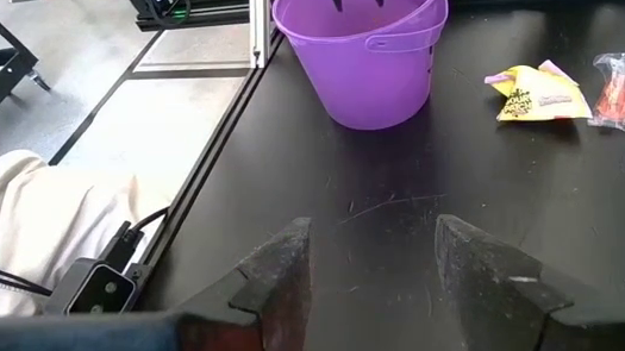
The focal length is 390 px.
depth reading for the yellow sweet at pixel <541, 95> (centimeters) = 31.3
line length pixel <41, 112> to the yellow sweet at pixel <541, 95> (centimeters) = 278.5
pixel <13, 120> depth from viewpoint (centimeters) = 242.5
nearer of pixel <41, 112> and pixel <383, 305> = pixel <383, 305>
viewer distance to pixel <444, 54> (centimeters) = 41.9
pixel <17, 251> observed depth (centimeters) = 58.9
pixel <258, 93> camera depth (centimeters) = 47.4
